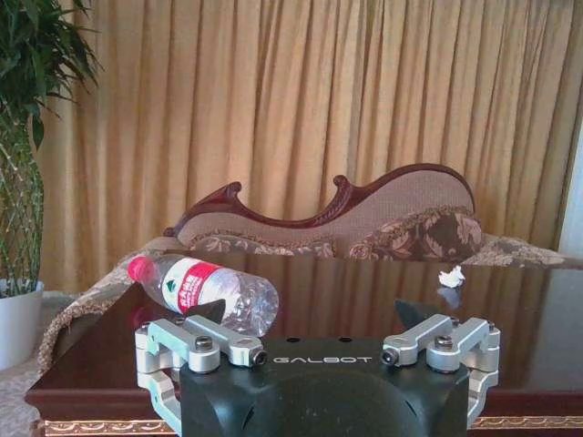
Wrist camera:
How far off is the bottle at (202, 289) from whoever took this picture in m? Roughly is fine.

0.4

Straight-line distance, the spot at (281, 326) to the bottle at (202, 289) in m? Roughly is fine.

0.1

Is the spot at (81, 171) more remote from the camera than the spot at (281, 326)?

yes

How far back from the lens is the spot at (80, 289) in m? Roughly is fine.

2.3

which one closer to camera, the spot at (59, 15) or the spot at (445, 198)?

spot at (59, 15)

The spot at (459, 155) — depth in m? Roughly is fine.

2.6

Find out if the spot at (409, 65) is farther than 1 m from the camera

yes

